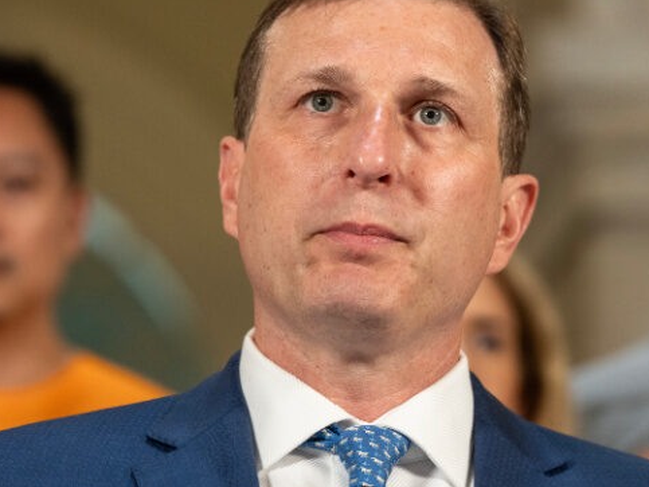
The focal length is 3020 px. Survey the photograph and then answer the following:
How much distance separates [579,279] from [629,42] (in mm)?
769

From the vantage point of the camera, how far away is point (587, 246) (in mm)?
9044

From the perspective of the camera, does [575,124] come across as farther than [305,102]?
Yes

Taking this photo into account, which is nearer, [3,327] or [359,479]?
[359,479]

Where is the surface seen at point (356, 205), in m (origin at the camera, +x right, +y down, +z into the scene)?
(0.04, -0.04, 3.50)

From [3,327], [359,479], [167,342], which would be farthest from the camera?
[167,342]

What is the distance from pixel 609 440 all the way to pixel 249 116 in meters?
3.69

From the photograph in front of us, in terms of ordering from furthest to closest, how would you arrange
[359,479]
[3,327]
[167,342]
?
1. [167,342]
2. [3,327]
3. [359,479]

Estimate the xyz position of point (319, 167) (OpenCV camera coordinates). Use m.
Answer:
(-0.01, -0.09, 3.59)

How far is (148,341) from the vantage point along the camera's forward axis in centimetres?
793

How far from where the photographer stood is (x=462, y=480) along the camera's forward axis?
3632 millimetres

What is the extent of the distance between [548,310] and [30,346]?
1.64 m

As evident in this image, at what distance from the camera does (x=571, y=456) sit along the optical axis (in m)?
3.81

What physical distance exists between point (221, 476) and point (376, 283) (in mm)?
288

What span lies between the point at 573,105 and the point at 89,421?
5.71 meters

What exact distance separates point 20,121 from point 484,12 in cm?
249

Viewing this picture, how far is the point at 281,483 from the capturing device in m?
3.55

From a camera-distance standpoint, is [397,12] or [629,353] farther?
[629,353]

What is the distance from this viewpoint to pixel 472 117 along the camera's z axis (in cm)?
375

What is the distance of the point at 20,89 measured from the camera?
6483 mm

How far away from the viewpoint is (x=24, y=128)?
246 inches

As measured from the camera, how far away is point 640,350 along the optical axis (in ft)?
26.5

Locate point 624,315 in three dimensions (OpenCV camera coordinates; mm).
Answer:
(873, 209, 8786)
